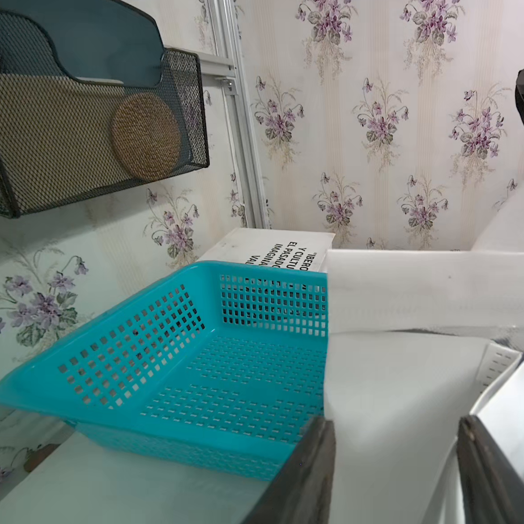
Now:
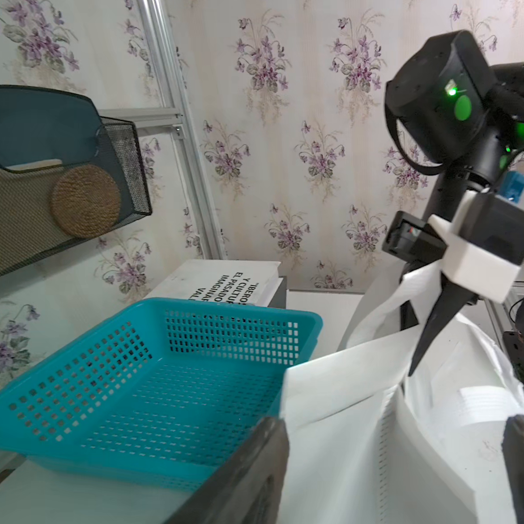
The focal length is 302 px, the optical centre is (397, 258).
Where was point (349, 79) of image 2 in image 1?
[421, 29]
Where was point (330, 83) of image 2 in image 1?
[398, 35]
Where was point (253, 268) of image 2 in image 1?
[307, 238]
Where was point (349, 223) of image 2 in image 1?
[406, 196]
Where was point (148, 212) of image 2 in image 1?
[205, 163]
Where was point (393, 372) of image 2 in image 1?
moved
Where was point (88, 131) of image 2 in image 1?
[152, 57]
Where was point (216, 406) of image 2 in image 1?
[283, 384]
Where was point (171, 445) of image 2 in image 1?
[238, 425]
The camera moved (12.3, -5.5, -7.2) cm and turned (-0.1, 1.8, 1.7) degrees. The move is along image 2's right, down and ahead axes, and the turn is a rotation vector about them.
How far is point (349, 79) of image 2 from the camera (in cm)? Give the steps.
Same point in image 1: (421, 29)
Lens distortion: small, but non-square pixels can throw off triangulation
Depth by eye ≈ 67.5 cm
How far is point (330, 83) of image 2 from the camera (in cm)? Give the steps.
Same point in image 1: (398, 35)
Lens distortion: small, but non-square pixels can throw off triangulation
Depth by eye ≈ 68.0 cm
